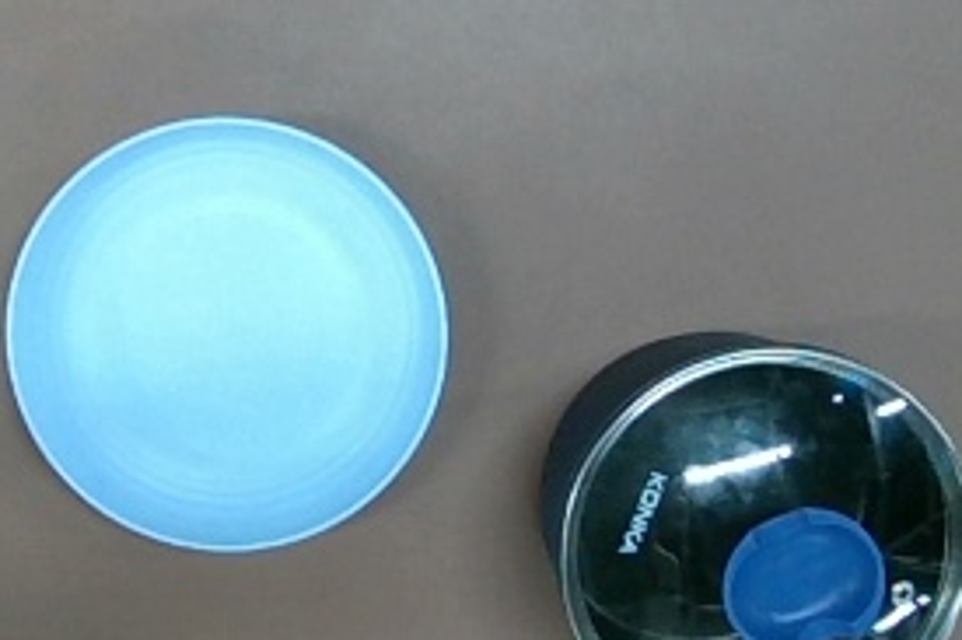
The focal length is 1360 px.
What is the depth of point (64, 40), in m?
0.618
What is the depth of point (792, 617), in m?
0.534
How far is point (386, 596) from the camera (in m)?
0.658
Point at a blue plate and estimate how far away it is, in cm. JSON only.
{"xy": [222, 292], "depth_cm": 63.1}
